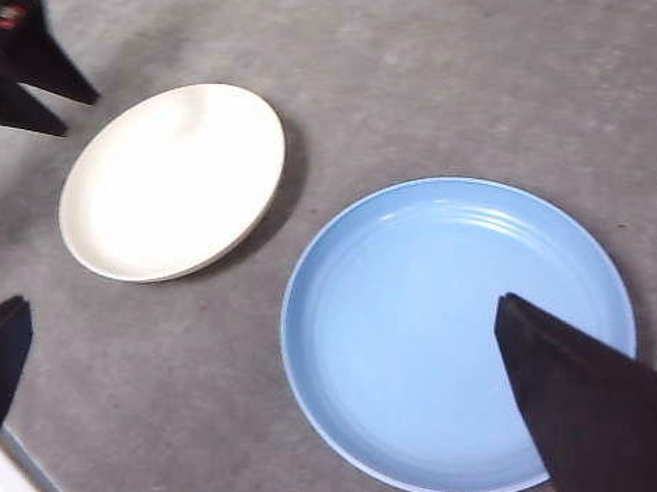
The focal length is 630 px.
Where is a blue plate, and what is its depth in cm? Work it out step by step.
Position in the image: (397, 376)
Endpoints: (355, 463), (542, 201)
Apparent span = √((542 − 355)² + (463 − 201)²) = 322 px
True span ≈ 19.4 cm
Distance = focal length × true span ÷ apparent span = 630 × 19.4 ÷ 322 = 38.0 cm
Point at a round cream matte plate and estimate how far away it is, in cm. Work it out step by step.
Position in the image: (175, 180)
Endpoints: (63, 238), (282, 129)
Apparent span = √((282 − 63)² + (238 − 129)²) = 245 px
True span ≈ 19.9 cm
Distance = focal length × true span ÷ apparent span = 630 × 19.9 ÷ 245 = 51.2 cm
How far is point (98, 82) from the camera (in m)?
0.676
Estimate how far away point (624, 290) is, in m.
0.350
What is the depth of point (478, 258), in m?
0.409
